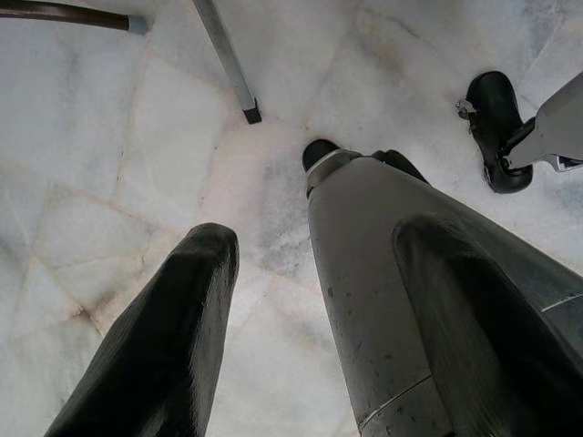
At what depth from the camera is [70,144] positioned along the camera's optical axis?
61.2 cm

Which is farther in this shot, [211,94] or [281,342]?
[281,342]

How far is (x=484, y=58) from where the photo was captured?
0.558 metres

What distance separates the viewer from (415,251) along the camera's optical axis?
3.51 inches

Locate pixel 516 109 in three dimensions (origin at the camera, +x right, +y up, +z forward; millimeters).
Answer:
(328, 164, 552)

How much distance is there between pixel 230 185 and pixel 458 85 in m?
0.391

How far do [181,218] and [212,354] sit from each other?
23.02 inches

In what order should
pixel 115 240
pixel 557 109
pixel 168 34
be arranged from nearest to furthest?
1. pixel 557 109
2. pixel 168 34
3. pixel 115 240

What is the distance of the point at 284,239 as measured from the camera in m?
0.634

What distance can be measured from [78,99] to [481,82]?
633mm

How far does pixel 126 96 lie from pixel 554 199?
71.4 centimetres

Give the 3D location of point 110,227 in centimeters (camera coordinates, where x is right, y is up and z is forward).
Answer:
(-32.3, -1.4, 64.2)

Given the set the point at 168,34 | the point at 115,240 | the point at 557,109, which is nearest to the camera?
the point at 557,109

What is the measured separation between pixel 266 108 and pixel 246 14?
0.141 meters

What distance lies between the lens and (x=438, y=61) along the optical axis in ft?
1.841

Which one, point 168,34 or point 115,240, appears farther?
point 115,240

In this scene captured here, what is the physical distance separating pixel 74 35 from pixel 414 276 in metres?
0.680

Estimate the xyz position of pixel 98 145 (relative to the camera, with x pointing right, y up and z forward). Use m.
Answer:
(-0.328, 0.123, 0.610)

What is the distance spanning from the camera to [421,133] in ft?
1.921

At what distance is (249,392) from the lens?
0.703 m

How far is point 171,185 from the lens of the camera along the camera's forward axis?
619 millimetres

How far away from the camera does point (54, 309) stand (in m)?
0.684
